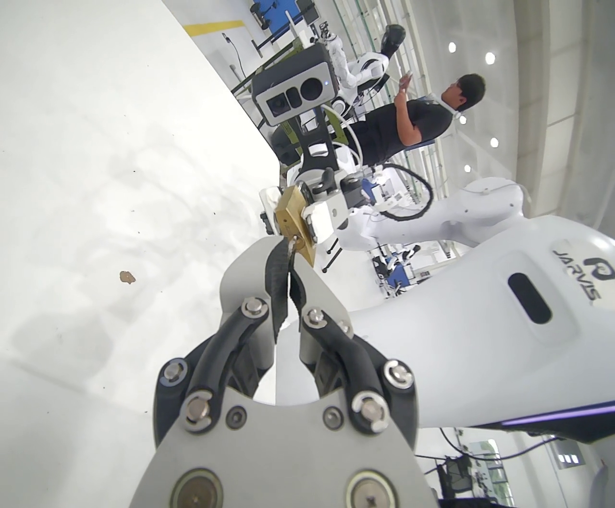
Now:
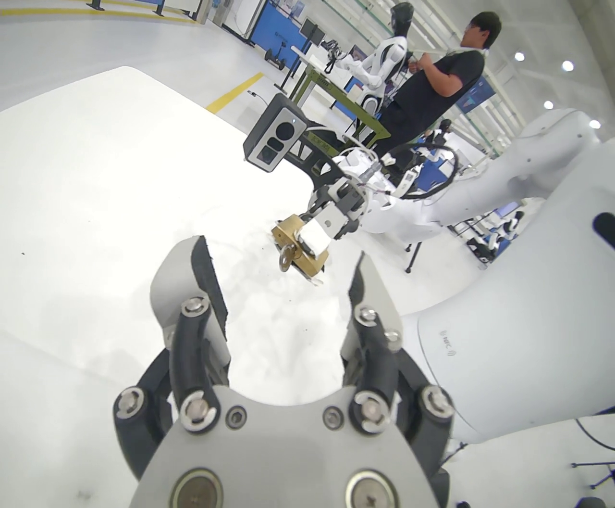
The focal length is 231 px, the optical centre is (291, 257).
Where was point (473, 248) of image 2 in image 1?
[375, 264]
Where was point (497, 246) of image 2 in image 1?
[393, 268]
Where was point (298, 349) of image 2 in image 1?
hidden
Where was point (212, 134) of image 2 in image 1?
[182, 58]
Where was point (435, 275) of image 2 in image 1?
[343, 279]
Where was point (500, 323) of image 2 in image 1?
[413, 338]
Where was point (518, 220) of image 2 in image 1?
[414, 252]
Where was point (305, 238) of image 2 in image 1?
[313, 220]
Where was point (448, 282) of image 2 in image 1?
[351, 288]
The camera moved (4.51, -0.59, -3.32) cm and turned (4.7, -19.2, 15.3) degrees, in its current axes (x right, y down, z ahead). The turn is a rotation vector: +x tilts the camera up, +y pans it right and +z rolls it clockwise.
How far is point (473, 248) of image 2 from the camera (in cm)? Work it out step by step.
In image 1: (375, 264)
Lens distortion: too large to triangulate
Estimated depth ~ 506.6 cm
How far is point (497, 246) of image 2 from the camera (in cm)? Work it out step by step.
In image 1: (393, 268)
Lens distortion: too large to triangulate
Estimated depth ~ 487.8 cm
